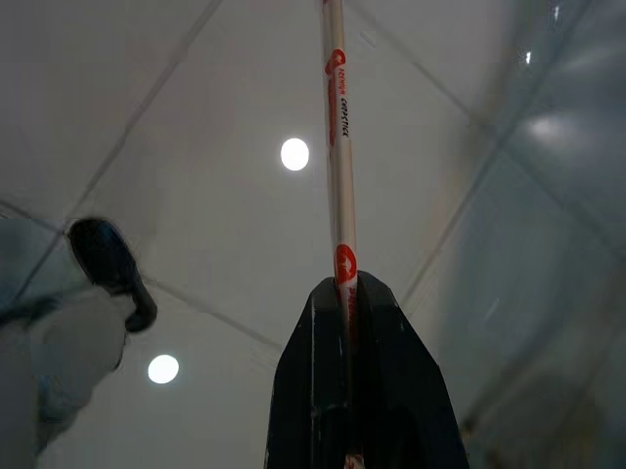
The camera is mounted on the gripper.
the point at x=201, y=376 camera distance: 669 mm
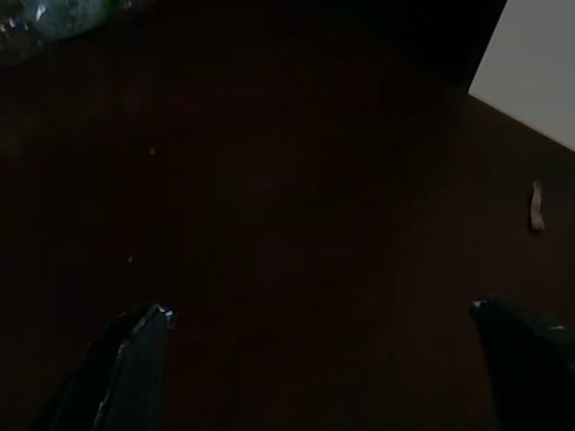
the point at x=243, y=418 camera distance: 192 mm
